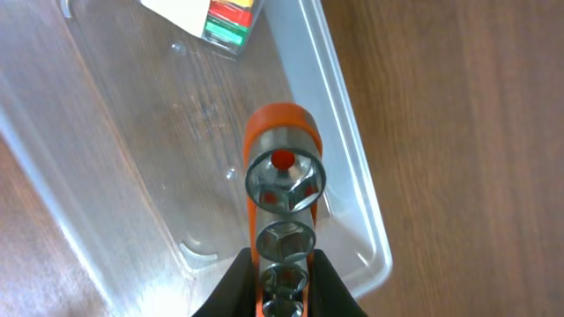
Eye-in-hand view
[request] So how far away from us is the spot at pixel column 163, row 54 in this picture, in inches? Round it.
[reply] I'd estimate 10 in.
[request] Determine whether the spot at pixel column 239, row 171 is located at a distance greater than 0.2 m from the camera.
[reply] Yes
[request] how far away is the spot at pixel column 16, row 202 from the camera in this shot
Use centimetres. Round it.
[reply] Approximately 25 cm.
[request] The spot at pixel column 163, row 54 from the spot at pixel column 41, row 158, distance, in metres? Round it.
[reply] ~0.14 m
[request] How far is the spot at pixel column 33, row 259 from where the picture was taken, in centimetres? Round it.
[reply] About 26 cm.
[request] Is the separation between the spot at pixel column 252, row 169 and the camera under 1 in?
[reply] No
